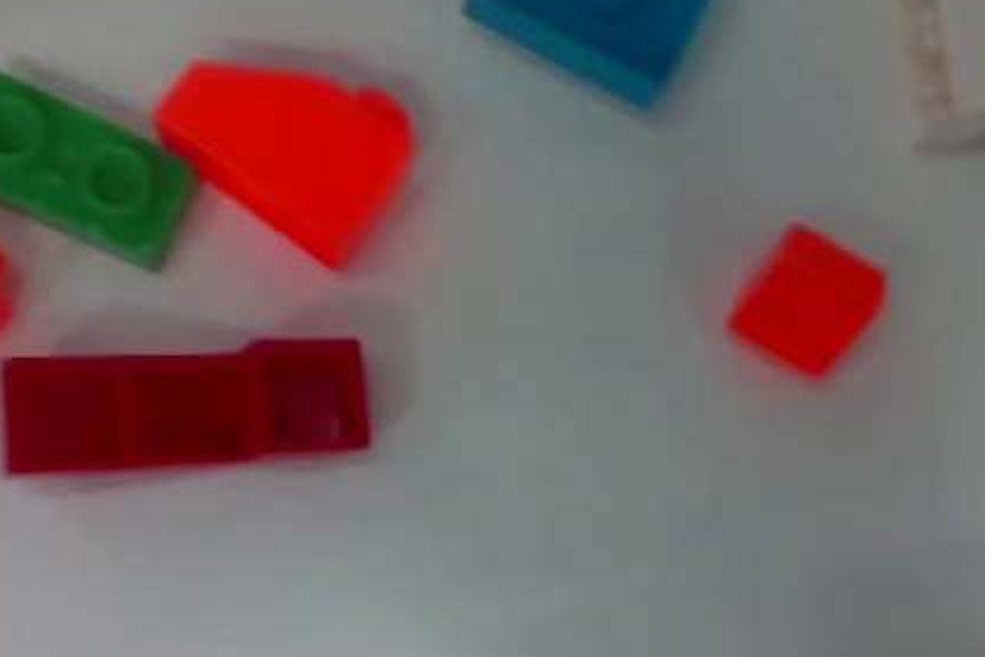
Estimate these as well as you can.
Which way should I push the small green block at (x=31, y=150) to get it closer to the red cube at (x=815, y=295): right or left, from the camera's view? Right.
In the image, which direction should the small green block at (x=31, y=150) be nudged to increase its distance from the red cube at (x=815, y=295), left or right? Left.
